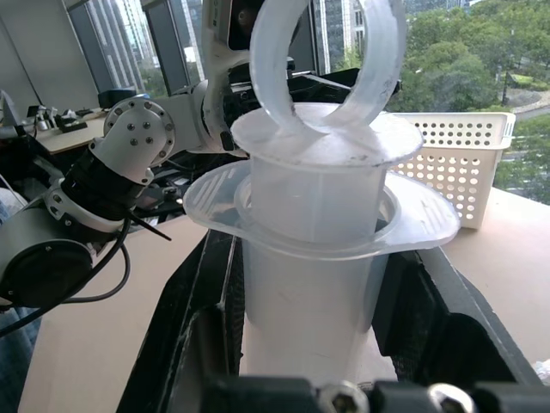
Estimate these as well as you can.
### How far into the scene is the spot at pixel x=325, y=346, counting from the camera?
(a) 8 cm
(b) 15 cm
a

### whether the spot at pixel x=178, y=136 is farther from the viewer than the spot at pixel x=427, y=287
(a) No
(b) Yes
b

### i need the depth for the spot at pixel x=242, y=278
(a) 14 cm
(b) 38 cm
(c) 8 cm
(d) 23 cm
c

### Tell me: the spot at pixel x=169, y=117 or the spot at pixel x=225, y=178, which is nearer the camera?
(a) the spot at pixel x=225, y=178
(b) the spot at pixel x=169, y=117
a

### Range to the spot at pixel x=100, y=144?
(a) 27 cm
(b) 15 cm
a

